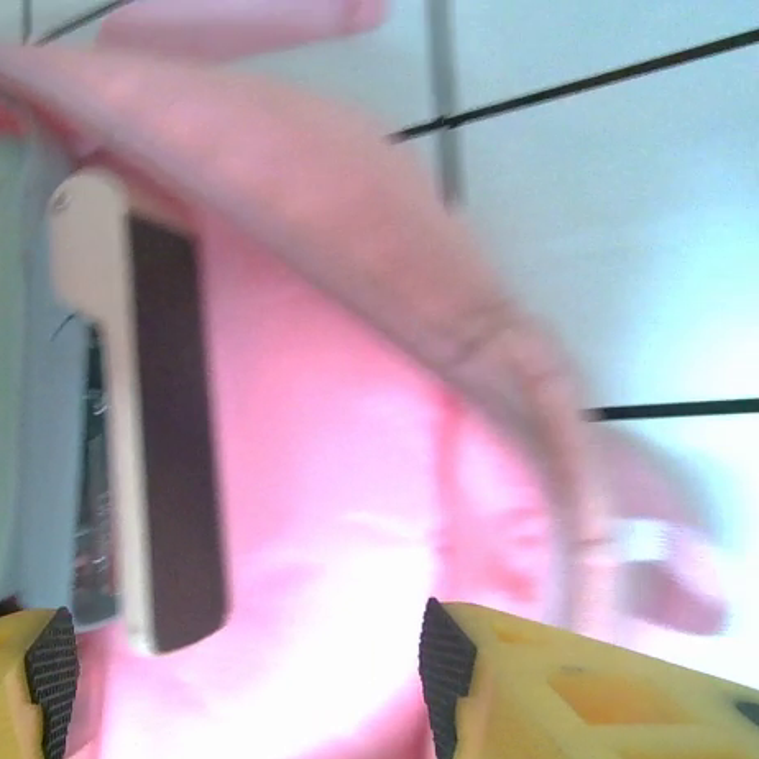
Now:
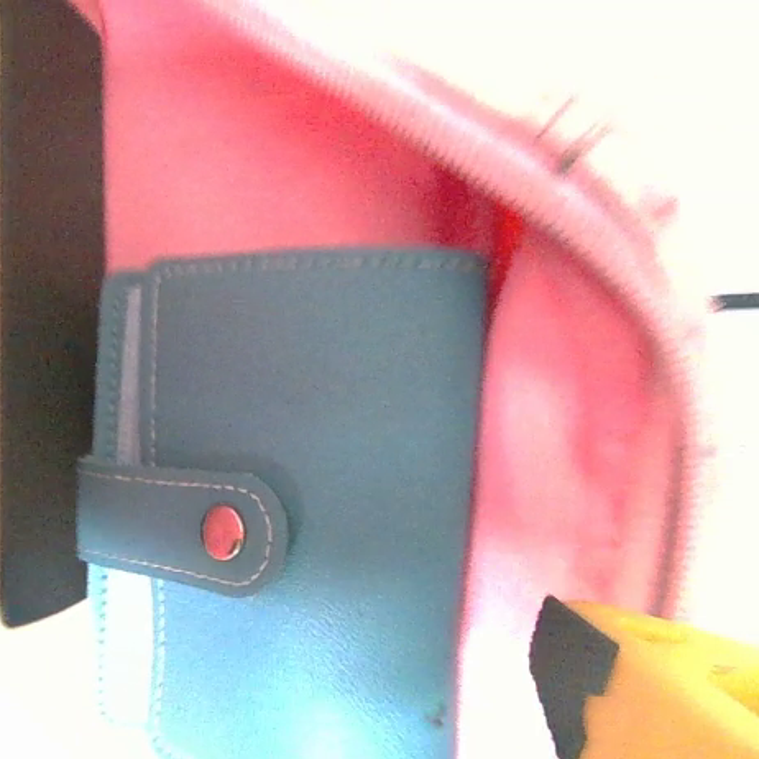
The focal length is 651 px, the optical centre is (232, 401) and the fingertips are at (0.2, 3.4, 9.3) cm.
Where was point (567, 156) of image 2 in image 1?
[472, 343]
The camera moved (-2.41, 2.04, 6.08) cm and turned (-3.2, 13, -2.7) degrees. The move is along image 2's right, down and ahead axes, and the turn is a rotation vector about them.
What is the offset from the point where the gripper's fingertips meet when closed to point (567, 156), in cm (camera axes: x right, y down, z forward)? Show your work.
Match in image 1: (472, 343)
Lens distortion: small
Without the rotation = (472, 343) rotated by (3.2, -13, 2.7) degrees = (319, 318)
Parallax in x = 319 − 567 = -248 px
Pixels from centre = 319 − 232 = 87 px
Depth = (focal length × move right − pixels from centre × move ahead) ÷ parallax = (651 × (-2.41) − 87 × 6.08) ÷ (-248) = (-1568.91 − 528.96) ÷ (-248) = -2097.87 ÷ (-248) = 8.5 cm
Right of the camera = (x − centre x) × depth ÷ focal length = (567 − 232) × 8.5 ÷ 651 = 4.4 cm
Down from the camera = (y − centre y) × depth ÷ focal length = (156 − 401) × 8.5 ÷ 651 = -3.2 cm
From the fingertips = (right, down, depth) − fingertips = (4.4, -3.2, 8.5) − (0.2, 3.4, 9.3) = (4.2, -6.6, -0.8) cm
Would the fingertips close on that exact spot? no
